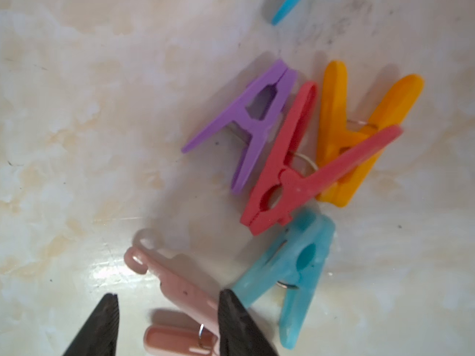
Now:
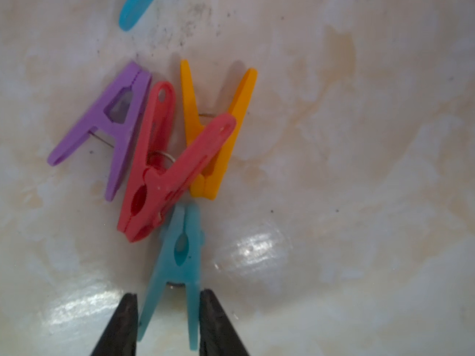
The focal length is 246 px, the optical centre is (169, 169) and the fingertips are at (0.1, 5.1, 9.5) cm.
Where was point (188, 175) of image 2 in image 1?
[330, 182]
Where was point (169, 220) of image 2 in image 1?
[294, 222]
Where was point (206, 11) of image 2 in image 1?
[365, 8]
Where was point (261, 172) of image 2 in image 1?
[396, 185]
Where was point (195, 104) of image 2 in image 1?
[344, 110]
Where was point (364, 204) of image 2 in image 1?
out of view
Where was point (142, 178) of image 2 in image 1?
[278, 177]
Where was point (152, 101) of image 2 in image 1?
[299, 102]
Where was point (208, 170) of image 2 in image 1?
[345, 178]
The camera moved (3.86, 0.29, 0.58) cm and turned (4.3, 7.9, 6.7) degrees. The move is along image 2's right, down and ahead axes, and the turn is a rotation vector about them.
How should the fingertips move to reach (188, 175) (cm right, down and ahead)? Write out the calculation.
Same point in image 1: (330, 182)
Lens distortion: small
With the camera's turn undone = (330, 182) rotated by (-4.3, -7.9, -6.7) degrees = (287, 183)
Shift in x = 287 - 188 = 99 px
Pixels from centre = 287 - 169 = 118 px
Depth = (focal length * move right - pixels from centre * move ahead) / shift = (246 * 3.86 - 118 * 0.58) / 99 = (949.56 - 68.44) / 99 = 881.12 / 99 = 8.9 cm
Right of the camera = (x - centre x) * depth / focal length = (188 - 169) * 8.9 / 246 = 0.7 cm
Down from the camera = (y - centre y) * depth / focal length = (175 - 169) * 8.9 / 246 = 0.2 cm
Offset = (right, down, depth) - fingertips = (0.7, 0.2, 8.9) - (0.1, 5.1, 9.5) = (0.6, -4.9, -0.6) cm
Would the fingertips close on that exact spot? no
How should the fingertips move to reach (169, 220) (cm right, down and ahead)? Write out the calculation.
Same point in image 1: (294, 222)
Lens distortion: small
With the camera's turn undone = (294, 222) rotated by (-4.3, -7.9, -6.7) degrees = (262, 225)
Shift in x = 262 - 169 = 93 px
Pixels from centre = 262 - 169 = 93 px
Depth = (focal length * move right - pixels from centre * move ahead) / shift = (246 * 3.86 - 93 * 0.58) / 93 = (949.56 - 53.94) / 93 = 895.62 / 93 = 9.6 cm
Right of the camera = (x - centre x) * depth / focal length = (169 - 169) * 9.6 / 246 = 0.0 cm
Down from the camera = (y - centre y) * depth / focal length = (220 - 169) * 9.6 / 246 = 2.0 cm
Offset = (right, down, depth) - fingertips = (0.0, 2.0, 9.6) - (0.1, 5.1, 9.5) = (-0.1, -3.1, 0.1) cm
Would the fingertips close on that exact spot? no
